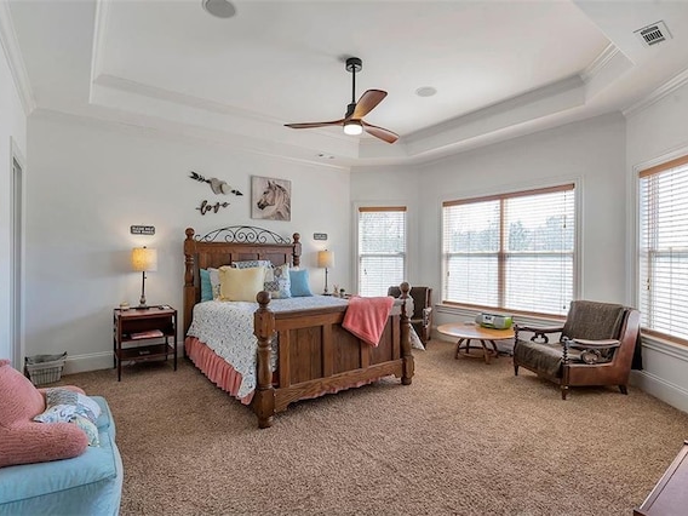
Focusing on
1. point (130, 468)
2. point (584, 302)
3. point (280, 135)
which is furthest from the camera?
point (280, 135)

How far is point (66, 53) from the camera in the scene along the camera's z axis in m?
2.76

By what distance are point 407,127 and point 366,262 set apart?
2.20 meters

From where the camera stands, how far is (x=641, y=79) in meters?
3.28

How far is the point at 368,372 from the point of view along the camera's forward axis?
3591mm

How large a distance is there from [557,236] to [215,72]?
4230mm

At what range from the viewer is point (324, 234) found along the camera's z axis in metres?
6.00

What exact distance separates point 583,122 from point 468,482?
4032mm

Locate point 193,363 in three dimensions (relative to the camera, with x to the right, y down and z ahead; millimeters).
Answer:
(-1758, 1234, 4436)

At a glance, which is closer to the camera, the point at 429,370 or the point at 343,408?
the point at 343,408

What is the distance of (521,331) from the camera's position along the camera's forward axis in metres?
4.51

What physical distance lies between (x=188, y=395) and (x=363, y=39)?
343 centimetres

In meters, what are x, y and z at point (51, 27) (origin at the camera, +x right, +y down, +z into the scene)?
(-1.87, -1.48, 2.43)

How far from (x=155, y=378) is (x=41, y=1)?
128 inches

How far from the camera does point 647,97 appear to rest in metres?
3.60

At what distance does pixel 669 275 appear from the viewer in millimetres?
3493

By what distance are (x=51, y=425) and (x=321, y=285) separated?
4.50 metres

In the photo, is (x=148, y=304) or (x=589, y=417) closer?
(x=589, y=417)

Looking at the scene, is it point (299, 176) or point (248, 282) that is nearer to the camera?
point (248, 282)

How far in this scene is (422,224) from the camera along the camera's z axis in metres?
6.13

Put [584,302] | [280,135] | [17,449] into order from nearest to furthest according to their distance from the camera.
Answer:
[17,449] < [584,302] < [280,135]

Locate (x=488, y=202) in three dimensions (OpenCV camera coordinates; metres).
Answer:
(2.01, -0.77, 5.35)

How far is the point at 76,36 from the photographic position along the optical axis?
8.38ft
